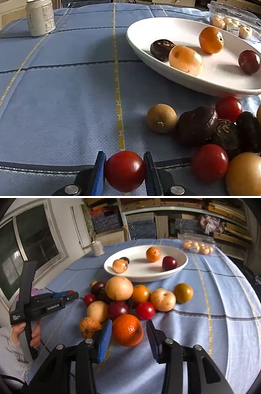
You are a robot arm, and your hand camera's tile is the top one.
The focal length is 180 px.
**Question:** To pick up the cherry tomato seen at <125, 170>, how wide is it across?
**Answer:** 3 cm.

